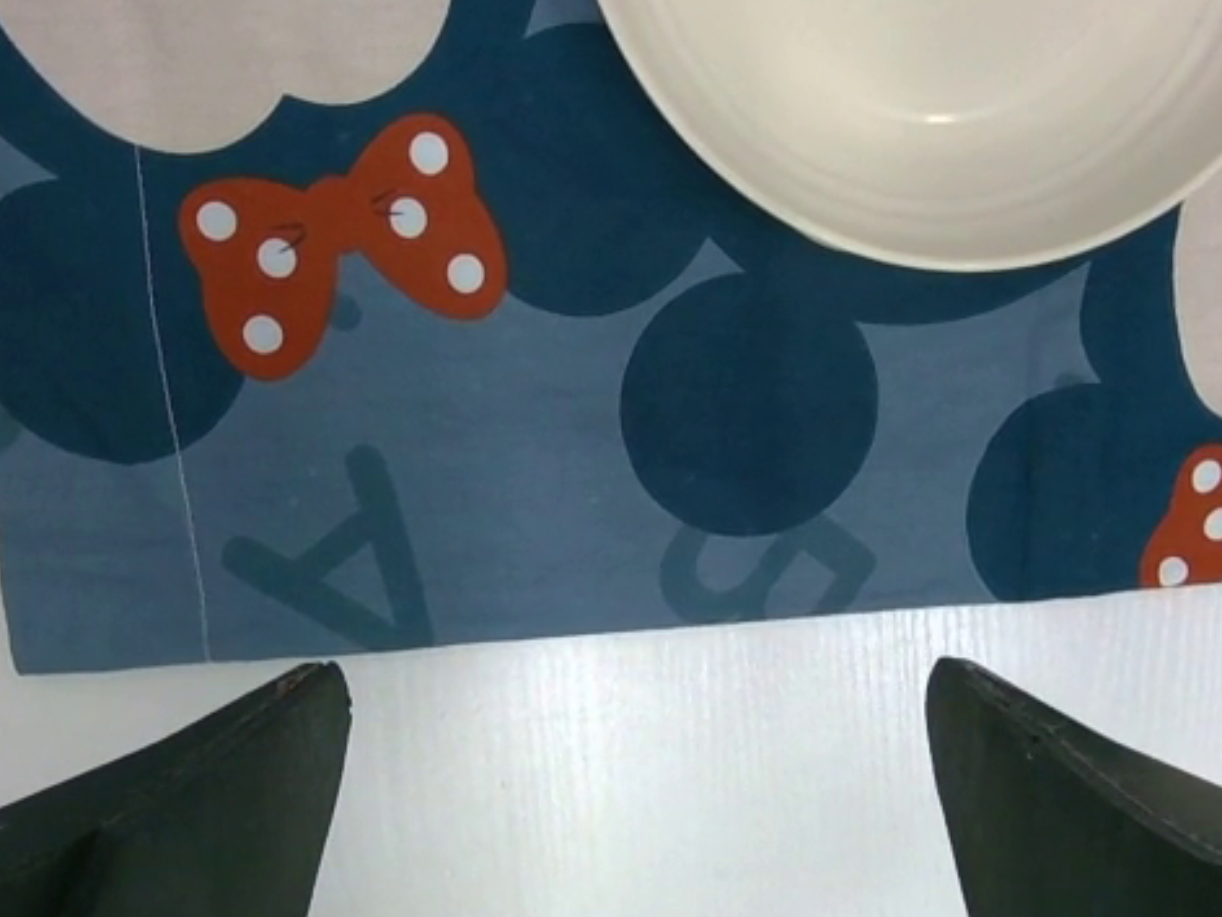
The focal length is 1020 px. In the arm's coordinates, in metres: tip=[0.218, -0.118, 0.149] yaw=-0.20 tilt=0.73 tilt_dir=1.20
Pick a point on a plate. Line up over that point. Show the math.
Plate: at (938, 102)
Spot straight below the gripper: (568, 553)
Gap right in the picture ≈ 0.099 m
Gap up in the picture ≈ 0.119 m
Picture right, in the arm's axes = (cos(yaw), sin(yaw)) = (cos(-0.20), sin(-0.20)) = (0.980, -0.199)
Picture up, in the arm's axes = (-sin(yaw), cos(yaw)) = (0.199, 0.980)
Move = gap right * picture right + gap up * picture up = 0.099 * (0.980, -0.199) + 0.119 * (0.199, 0.980) = (0.121, 0.097) m
New position = tip + move = (0.218, -0.118) + (0.121, 0.097) = (0.339, -0.021) m
Distance to move = sqrt(0.121^2 + 0.097^2) = 0.155 m
Lined up already (within 0.02 m)? 0.155 >= 0.02, so no
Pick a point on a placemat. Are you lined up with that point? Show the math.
Placemat: at (374, 338)
Spot straight below the gripper: (568, 553)
Gap right in the picture ≈ -0.050 m
Gap up in the picture ≈ 0.058 m
Picture right, in the arm's axes = (cos(yaw), sin(yaw)) = (cos(-0.20), sin(-0.20)) = (0.980, -0.199)
Picture up, in the arm's axes = (-sin(yaw), cos(yaw)) = (0.199, 0.980)
Move = gap right * picture right + gap up * picture up = -0.050 * (0.980, -0.199) + 0.058 * (0.199, 0.980) = (-0.037, 0.067) m
New position = tip + move = (0.218, -0.118) + (-0.037, 0.067) = (0.181, -0.051) m
Distance to move = sqrt((-0.037)^2 + 0.067^2) = 0.077 m
Lined up (within 0.02 m)? 0.077 >= 0.02, so no
